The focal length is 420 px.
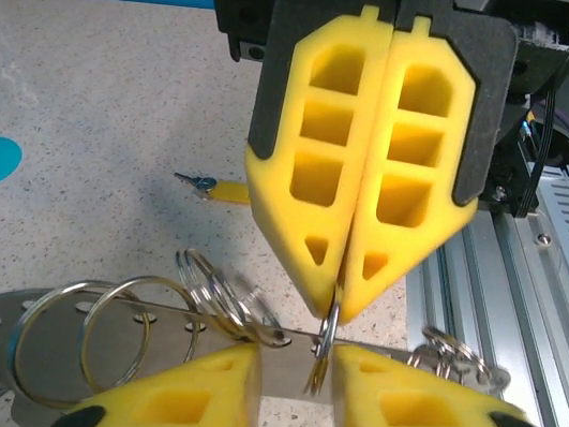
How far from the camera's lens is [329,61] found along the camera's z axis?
0.294ft

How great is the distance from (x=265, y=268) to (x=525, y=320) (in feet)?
0.616

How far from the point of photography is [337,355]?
0.083 m

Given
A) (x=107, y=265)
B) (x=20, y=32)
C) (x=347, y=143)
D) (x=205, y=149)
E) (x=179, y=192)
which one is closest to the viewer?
(x=347, y=143)

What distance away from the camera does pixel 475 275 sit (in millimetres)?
312

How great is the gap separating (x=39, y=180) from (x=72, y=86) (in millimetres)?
152

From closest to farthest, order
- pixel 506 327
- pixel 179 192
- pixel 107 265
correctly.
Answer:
pixel 506 327
pixel 107 265
pixel 179 192

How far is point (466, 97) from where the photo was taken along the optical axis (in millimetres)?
85

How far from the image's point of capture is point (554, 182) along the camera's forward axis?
14.92 inches

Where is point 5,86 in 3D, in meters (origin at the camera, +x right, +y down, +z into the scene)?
(-0.310, -0.141, 0.464)

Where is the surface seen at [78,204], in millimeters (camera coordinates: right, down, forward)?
(-171, -8, 348)

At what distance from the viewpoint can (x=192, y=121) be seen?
429 millimetres

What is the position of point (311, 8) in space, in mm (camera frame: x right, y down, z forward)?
(6, -44, 89)

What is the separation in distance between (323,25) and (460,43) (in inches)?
1.13

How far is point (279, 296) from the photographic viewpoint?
29.5cm

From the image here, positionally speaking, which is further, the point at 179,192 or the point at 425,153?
the point at 179,192

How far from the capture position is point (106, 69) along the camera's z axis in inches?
19.40

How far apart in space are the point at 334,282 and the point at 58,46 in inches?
22.65

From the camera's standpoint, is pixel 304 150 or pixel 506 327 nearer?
pixel 304 150

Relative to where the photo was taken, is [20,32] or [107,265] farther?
[20,32]

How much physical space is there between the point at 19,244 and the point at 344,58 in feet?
1.051

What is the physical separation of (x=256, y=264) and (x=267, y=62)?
0.236m

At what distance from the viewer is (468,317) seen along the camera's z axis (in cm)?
28.9
